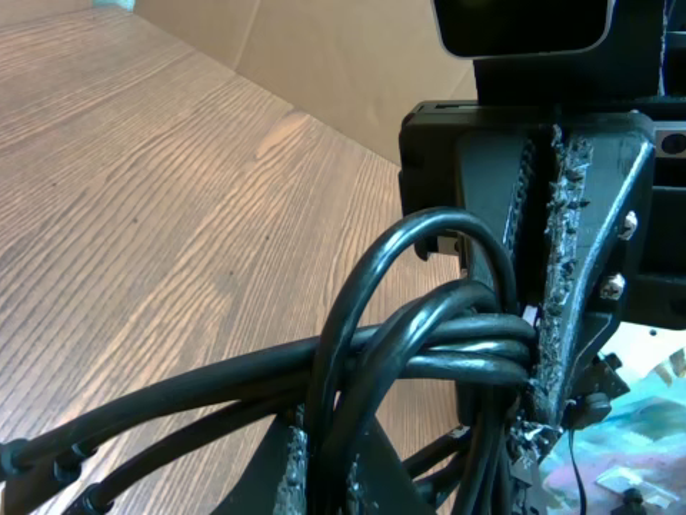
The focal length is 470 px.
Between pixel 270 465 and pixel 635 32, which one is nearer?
pixel 270 465

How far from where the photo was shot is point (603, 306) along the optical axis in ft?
0.441

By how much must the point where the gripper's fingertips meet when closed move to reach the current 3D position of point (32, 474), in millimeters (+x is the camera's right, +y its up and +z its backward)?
(-63, -12, -1)

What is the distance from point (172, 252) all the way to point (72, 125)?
22.0 centimetres

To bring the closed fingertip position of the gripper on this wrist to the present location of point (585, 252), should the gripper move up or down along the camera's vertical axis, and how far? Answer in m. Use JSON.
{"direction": "up", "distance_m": 0.035}

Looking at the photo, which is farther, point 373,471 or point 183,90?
point 183,90

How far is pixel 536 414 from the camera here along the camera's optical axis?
0.315 ft

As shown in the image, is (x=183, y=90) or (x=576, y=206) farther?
(x=183, y=90)

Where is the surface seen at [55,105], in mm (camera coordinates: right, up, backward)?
(-352, 186, -557)

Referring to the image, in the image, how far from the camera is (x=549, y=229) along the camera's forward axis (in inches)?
4.50

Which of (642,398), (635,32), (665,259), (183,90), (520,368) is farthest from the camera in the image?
(642,398)

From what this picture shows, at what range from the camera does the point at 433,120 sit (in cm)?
14.8

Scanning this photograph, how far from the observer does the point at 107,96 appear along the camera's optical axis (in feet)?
2.048

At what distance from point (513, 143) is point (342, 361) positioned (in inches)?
3.44

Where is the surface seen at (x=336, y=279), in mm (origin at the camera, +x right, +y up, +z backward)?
(-9, -28, -591)

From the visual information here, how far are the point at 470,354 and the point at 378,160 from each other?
853 millimetres

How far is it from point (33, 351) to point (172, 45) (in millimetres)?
677

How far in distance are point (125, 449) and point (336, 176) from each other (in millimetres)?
551

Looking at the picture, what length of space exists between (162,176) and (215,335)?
235mm

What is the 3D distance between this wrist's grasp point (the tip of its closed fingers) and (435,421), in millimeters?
443

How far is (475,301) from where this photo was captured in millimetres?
93

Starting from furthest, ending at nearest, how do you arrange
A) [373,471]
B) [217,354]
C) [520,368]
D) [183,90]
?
[183,90] → [217,354] → [520,368] → [373,471]

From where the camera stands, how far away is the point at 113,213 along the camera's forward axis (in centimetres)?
48.2

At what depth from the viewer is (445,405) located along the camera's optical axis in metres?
0.527

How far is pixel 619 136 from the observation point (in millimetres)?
119

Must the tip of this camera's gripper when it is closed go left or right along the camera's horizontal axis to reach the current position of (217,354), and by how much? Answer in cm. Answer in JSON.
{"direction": "left", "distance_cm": 11.3}

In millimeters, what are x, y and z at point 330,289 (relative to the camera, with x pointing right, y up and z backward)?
(-15, -39, -571)
